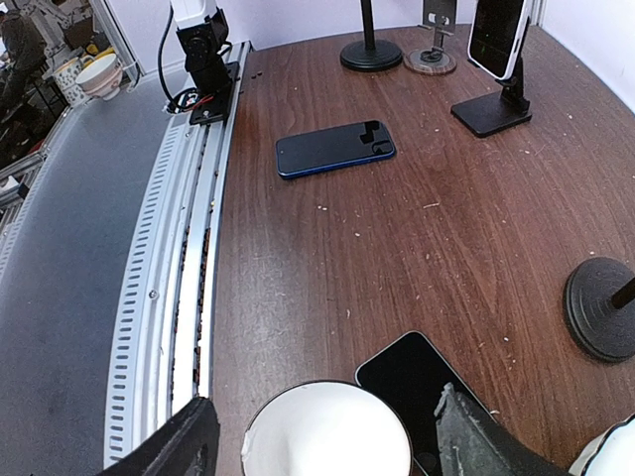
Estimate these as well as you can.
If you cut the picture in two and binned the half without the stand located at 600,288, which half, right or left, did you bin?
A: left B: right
A: left
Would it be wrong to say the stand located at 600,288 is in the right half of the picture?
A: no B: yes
A: no
